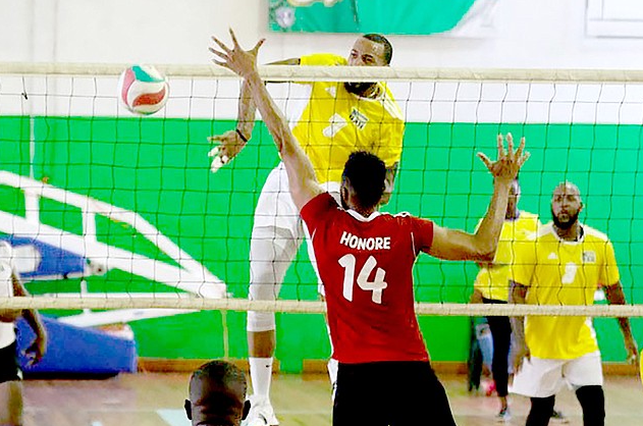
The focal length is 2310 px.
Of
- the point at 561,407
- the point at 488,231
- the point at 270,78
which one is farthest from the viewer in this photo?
the point at 561,407

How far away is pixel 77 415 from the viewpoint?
18.9 meters

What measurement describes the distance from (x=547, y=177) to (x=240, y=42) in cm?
347

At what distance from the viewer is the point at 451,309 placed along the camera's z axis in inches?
511

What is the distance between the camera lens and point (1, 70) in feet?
41.3

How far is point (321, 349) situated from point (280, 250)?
985cm

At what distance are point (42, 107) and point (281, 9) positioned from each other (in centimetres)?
258

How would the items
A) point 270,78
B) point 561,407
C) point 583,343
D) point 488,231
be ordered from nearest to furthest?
point 488,231
point 270,78
point 583,343
point 561,407

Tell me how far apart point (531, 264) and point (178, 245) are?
7.95 m

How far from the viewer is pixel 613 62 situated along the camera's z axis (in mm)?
23801

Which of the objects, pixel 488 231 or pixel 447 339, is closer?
pixel 488 231

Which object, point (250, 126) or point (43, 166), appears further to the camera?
point (43, 166)

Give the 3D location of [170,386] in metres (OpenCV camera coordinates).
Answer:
(-1.41, 1.63, 21.62)

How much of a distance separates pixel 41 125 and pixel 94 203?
3.04 ft

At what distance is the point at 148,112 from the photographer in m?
11.6

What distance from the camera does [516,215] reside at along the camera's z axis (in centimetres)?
1944

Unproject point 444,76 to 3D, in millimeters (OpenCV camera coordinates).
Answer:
(678, -748, 12697)

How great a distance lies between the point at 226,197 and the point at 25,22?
2649 mm

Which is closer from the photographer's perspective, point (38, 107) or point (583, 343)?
point (583, 343)

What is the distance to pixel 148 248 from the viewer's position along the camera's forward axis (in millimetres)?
23155

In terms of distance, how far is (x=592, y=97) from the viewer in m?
23.8

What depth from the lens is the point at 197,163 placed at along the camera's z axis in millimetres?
23109

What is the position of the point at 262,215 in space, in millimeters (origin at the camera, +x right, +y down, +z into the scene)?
(-352, 15, 13750)
